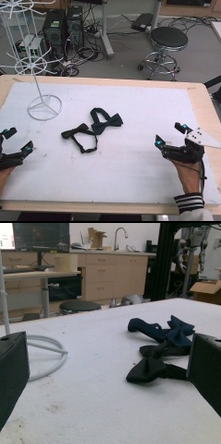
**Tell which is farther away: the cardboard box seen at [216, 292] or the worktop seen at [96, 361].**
the cardboard box

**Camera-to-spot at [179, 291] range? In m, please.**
about 3.70 meters

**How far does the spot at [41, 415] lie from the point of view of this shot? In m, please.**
about 0.17 meters

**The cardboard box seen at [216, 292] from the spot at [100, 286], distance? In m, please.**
about 1.61 meters

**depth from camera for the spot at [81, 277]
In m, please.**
about 2.92 meters

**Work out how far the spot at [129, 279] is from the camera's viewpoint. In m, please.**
about 3.47 meters

